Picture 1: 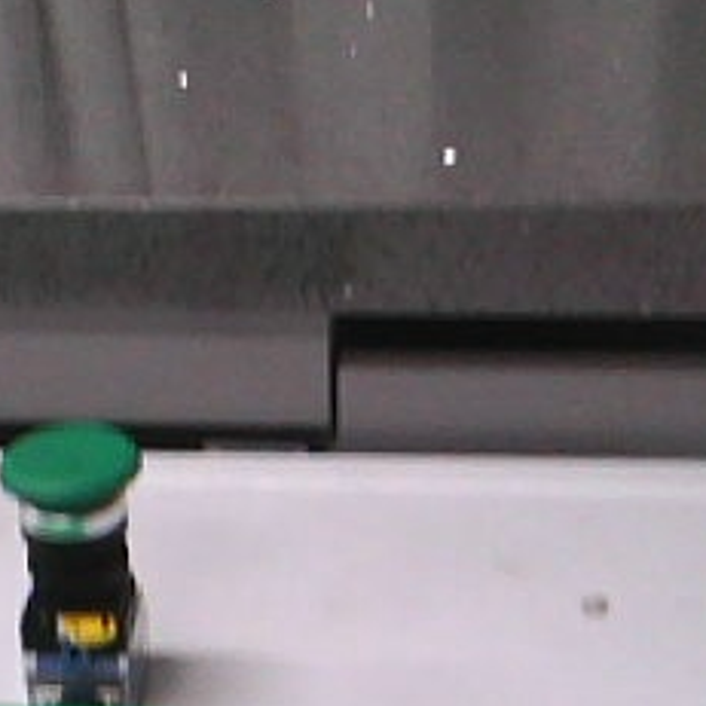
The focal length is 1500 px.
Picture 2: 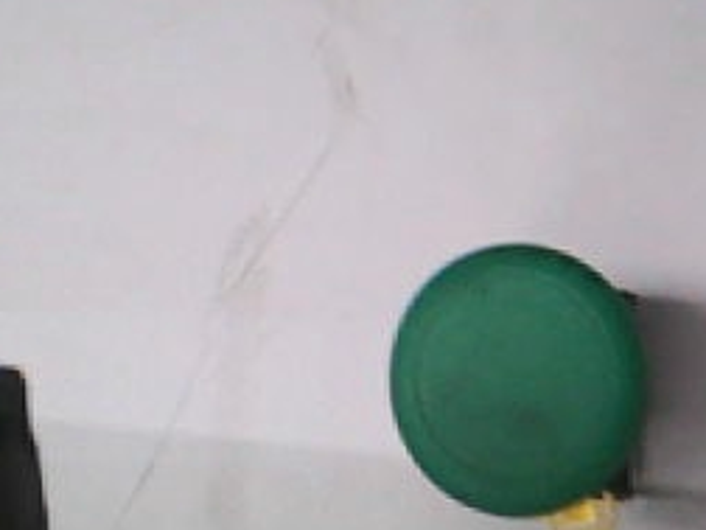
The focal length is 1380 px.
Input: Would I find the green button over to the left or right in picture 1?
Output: Left.
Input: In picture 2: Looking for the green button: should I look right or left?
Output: Right.
